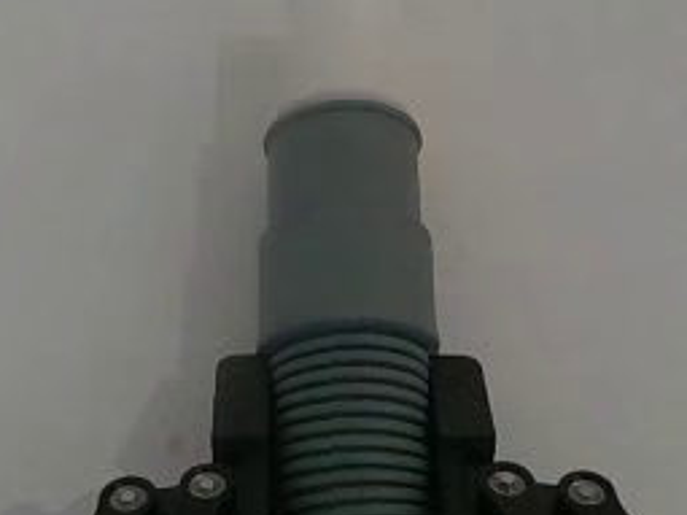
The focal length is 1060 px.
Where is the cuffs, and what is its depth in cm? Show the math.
Location: (351, 206)
Edge pixels: (268, 221), (422, 218)
Apparent size = √((422 - 268)² + (221 - 218)²) = 154 px
Actual size ≈ 2.2 cm
Depth = focal length · actual size / apparent size = 1060 · 2.2 / 154 = 15.1 cm
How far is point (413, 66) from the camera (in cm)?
16.2
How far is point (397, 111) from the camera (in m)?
0.16
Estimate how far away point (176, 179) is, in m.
0.15
